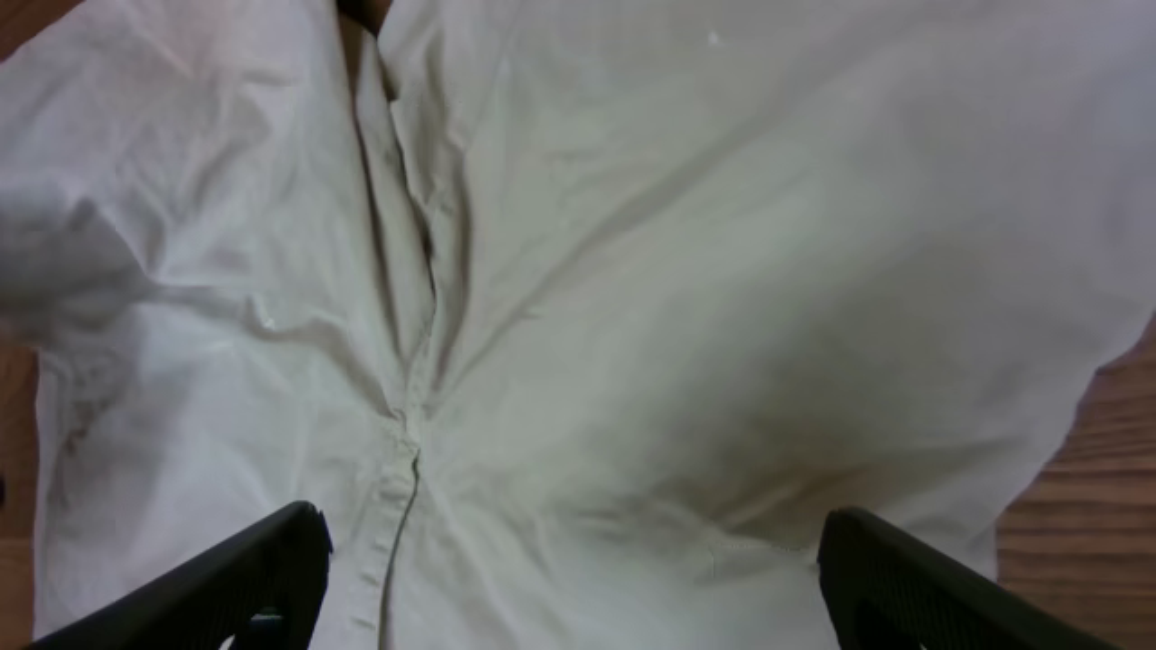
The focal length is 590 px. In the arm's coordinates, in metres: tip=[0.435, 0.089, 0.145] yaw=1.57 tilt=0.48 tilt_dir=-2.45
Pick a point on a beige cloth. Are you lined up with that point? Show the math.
Beige cloth: pixel (708, 264)
Spot straight below the gripper: (694, 386)
Offset right in the picture ≈ 0.005 m
Offset up in the picture ≈ 0.049 m
Picture right, in the arm's axes = (cos(yaw), sin(yaw)) = (cos(1.57), sin(1.57)) = (0.001, 1.000)
Picture up, in the arm's axes = (-sin(yaw), cos(yaw)) = (-1.000, 0.001)
Move = offset right * picture right + offset up * picture up = 0.005 * (0.001, 1.000) + 0.049 * (-1.000, 0.001) = (-0.049, 0.005) m
Goal = tip + move = (0.435, 0.089) + (-0.049, 0.005) = (0.386, 0.094) m
Length of the move = sqrt((-0.049)^2 + 0.005^2) = 0.049 m
Lined up (within 0.02 m)? 0.049 >= 0.02, so no
